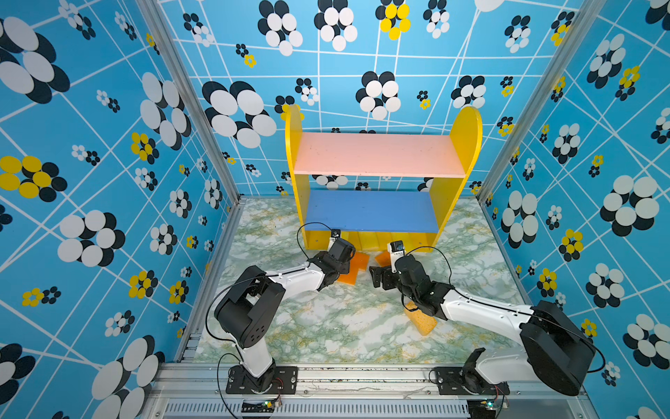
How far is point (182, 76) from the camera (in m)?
0.821
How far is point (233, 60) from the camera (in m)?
0.818
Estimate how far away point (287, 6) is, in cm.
72.1
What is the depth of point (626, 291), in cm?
63.1
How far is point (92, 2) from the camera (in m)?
0.549
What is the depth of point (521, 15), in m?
0.734
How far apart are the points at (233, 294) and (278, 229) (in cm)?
63.0
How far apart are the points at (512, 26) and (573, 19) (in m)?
0.160
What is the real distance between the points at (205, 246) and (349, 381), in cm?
72.9
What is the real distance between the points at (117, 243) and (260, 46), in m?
0.688
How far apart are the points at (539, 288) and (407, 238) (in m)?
0.481
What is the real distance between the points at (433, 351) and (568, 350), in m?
0.423
